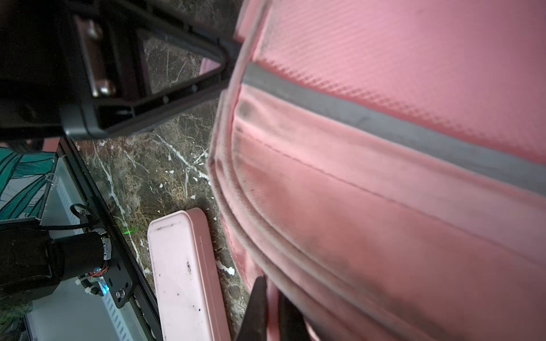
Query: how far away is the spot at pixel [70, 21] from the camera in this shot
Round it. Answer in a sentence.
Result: The estimated depth of the spot at pixel [70, 21] from the camera is 3 in.
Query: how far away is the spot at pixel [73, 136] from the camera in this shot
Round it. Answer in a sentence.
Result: The estimated depth of the spot at pixel [73, 136] from the camera is 3 in.
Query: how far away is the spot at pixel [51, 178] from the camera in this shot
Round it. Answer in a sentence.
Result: The estimated depth of the spot at pixel [51, 178] from the camera is 19 in.
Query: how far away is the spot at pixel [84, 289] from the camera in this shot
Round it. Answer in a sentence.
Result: The estimated depth of the spot at pixel [84, 289] from the camera is 16 in.
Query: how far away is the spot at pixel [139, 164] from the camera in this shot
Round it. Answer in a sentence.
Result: The estimated depth of the spot at pixel [139, 164] from the camera is 12 in.
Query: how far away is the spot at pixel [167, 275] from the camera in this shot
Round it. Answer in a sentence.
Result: The estimated depth of the spot at pixel [167, 275] from the camera is 9 in.
